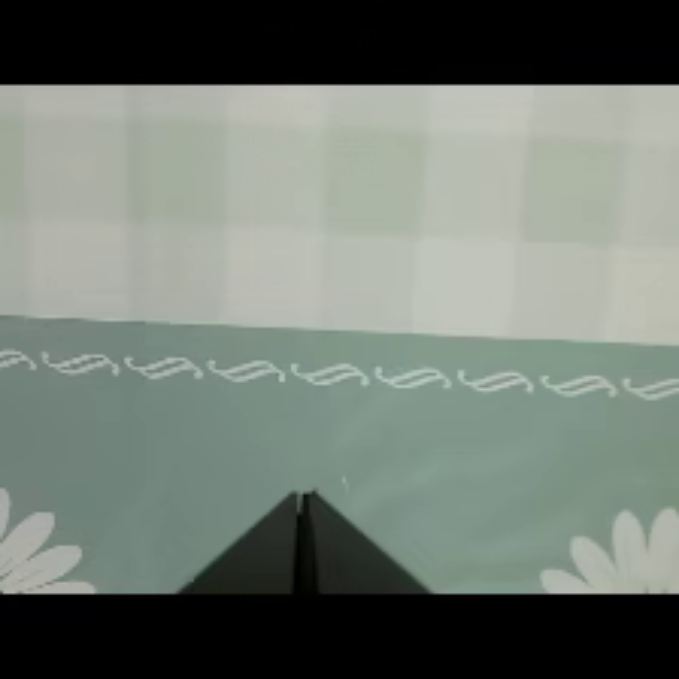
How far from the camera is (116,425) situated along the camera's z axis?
0.305 meters

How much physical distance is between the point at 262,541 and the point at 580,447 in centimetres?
19.8

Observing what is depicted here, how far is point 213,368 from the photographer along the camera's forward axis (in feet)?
0.980

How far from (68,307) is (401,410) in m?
0.149

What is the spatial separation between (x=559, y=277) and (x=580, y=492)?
97 mm

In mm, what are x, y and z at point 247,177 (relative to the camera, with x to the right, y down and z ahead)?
(-19, -81, 280)

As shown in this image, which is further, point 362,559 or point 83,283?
point 83,283

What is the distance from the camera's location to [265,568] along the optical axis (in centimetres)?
14.2

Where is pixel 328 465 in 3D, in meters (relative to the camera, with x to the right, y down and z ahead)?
(0.015, 0.039, 0.308)

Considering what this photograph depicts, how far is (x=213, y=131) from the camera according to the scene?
0.276 meters

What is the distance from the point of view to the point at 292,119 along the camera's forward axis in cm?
27.5

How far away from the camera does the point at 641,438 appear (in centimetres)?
30.3

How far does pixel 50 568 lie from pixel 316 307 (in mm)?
172

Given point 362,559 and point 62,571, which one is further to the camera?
point 62,571

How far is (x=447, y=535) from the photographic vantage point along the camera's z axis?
0.315 metres

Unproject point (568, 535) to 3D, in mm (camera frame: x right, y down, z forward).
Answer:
(123, 71, 314)

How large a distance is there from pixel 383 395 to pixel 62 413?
14.0 cm

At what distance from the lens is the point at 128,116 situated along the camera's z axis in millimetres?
275

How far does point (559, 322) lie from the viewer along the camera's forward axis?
292 millimetres

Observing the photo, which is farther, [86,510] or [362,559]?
[86,510]

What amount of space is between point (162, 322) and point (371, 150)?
111 millimetres
